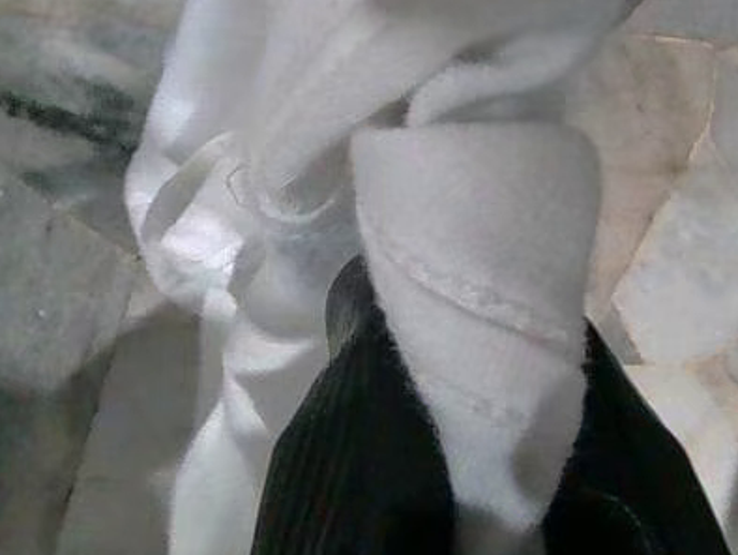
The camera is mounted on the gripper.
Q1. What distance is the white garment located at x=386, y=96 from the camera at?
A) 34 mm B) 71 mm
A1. B)

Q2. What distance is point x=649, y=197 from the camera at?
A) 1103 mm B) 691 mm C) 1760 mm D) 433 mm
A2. B)

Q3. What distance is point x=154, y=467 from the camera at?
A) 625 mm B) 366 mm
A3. A)

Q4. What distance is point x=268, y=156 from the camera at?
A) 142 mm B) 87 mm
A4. B)

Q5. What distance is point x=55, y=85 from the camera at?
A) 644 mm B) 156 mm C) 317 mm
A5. A)

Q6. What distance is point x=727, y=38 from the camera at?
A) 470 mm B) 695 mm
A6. B)

